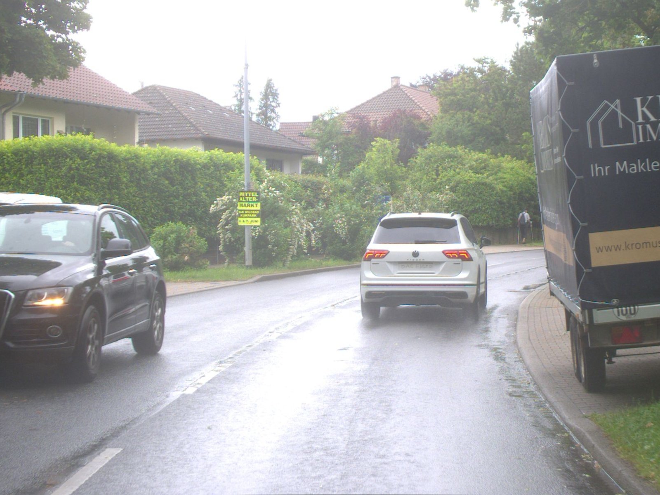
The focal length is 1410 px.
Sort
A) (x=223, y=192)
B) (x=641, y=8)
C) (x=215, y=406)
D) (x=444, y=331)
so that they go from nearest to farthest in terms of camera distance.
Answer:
(x=215, y=406)
(x=444, y=331)
(x=641, y=8)
(x=223, y=192)

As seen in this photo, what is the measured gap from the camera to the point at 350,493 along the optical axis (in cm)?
797

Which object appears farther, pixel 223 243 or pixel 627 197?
pixel 223 243

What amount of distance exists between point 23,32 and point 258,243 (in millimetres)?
16018

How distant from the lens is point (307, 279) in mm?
33960

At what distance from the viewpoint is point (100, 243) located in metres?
15.0

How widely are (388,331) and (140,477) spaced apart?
37.9 ft

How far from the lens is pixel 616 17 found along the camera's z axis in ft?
103

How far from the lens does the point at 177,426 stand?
34.6ft

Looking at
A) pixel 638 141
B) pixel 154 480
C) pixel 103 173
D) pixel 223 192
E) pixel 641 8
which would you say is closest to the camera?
pixel 154 480

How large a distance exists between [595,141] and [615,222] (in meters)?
0.64

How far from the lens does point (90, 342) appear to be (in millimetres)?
13077

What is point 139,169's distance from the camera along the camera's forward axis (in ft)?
123

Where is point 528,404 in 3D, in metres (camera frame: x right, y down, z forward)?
(1.71, 1.34, 12.18)

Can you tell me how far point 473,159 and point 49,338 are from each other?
53.6 m

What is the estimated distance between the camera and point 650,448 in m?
8.92

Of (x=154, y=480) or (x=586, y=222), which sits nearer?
(x=154, y=480)

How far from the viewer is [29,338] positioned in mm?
12847

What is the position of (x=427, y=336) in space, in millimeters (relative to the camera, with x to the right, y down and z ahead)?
(1301, 1174, 18757)

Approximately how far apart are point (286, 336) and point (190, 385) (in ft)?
18.4

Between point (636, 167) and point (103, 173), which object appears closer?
point (636, 167)

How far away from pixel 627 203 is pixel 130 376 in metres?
5.32

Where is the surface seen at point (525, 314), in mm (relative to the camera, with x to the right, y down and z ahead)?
(3186, 1079, 22987)
